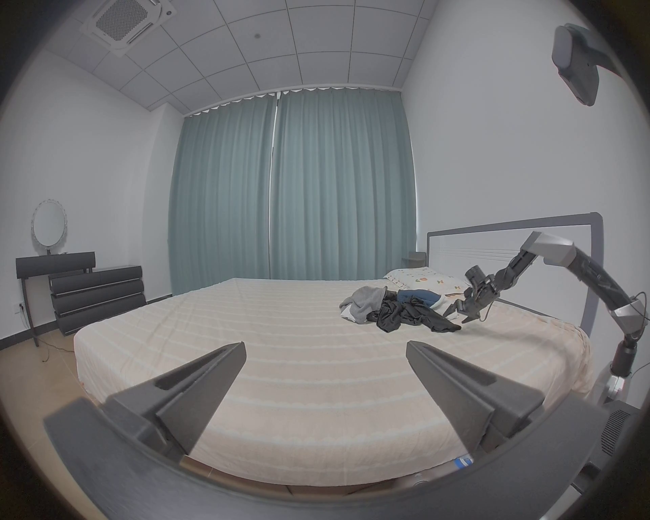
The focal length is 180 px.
Let me know the depth of the surface at <236, 123>. [m]
Answer: 1.86
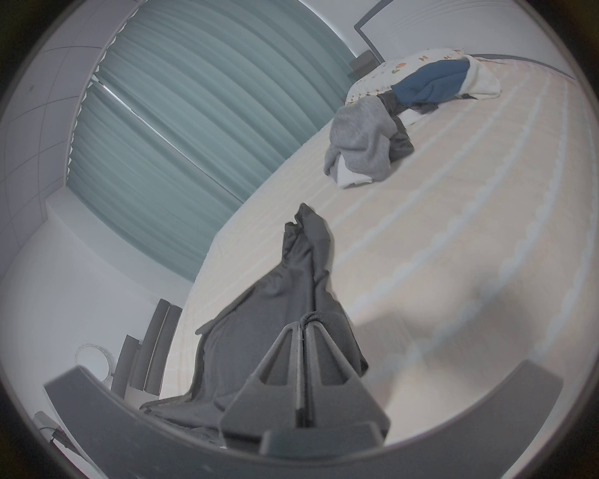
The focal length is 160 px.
Let me know the depth of the surface at <320, 202>. [m]
Answer: 0.38
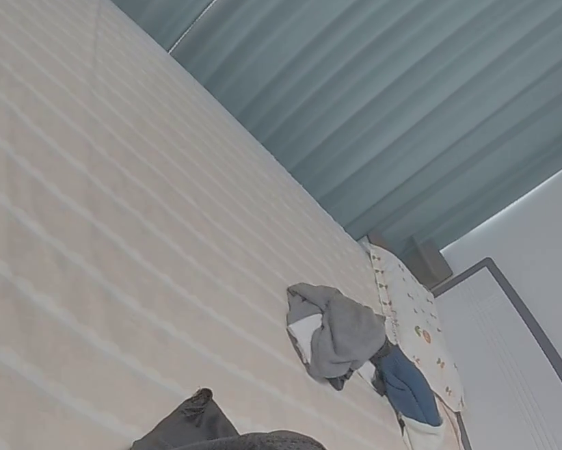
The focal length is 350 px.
Let me know the depth of the surface at <411, 94>. [m]
Answer: 1.56
